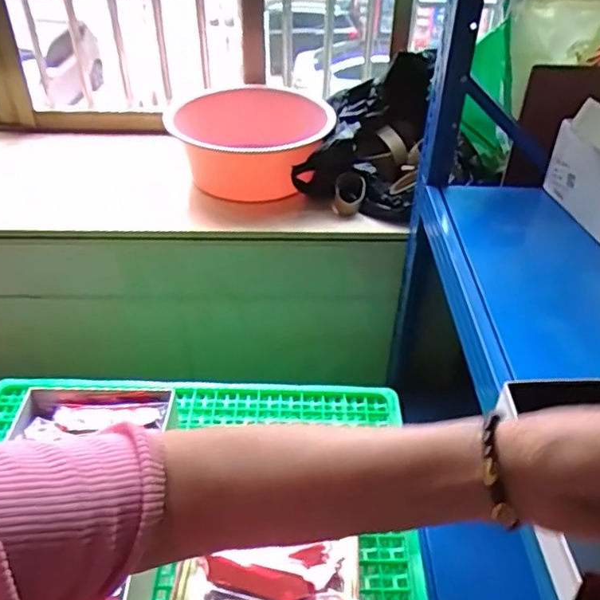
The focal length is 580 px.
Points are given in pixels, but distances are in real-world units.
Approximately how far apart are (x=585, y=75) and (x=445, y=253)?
1.208 feet

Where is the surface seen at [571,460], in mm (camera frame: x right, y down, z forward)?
(115, 68, 244)

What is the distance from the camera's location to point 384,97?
1234 mm

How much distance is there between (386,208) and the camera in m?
1.19

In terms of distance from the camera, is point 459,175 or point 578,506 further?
point 459,175

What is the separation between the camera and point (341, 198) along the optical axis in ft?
3.91

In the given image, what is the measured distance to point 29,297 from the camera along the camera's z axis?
1342 millimetres

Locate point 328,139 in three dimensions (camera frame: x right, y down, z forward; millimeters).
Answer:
(57, -316, 1157)

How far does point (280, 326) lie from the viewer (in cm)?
143.8

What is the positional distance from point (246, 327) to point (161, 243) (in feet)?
1.12

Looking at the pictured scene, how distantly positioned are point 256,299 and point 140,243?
30.2 cm

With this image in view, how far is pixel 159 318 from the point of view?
4.604ft

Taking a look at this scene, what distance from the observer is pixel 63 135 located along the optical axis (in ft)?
5.28

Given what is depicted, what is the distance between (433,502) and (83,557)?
6.65 inches

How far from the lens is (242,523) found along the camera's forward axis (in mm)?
318

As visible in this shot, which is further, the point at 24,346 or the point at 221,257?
the point at 24,346

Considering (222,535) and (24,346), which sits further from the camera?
(24,346)

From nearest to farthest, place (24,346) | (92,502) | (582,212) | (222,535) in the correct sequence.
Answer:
(92,502), (222,535), (582,212), (24,346)

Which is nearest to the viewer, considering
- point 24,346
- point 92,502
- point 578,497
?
point 578,497

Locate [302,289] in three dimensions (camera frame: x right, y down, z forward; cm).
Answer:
(0.6, -2.4, 134.0)

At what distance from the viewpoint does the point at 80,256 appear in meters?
1.23

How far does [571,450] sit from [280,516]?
15.3 centimetres

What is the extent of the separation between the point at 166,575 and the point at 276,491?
0.49 m
